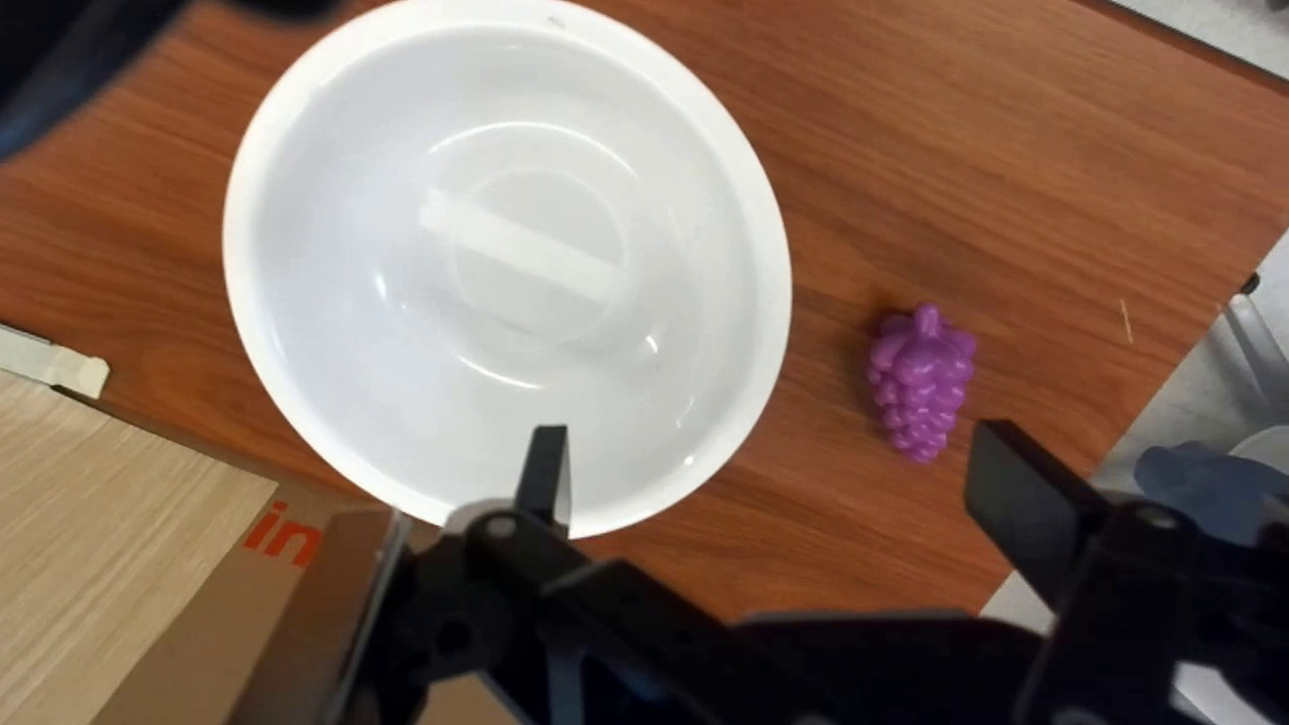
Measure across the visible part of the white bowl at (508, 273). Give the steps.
True span ≈ 22.0 cm
Opposite edges: (226, 267), (789, 267)
Apparent span = 789 - 226 = 563 px
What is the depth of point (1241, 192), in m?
0.301
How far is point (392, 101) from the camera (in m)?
0.283
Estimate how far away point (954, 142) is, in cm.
30.8
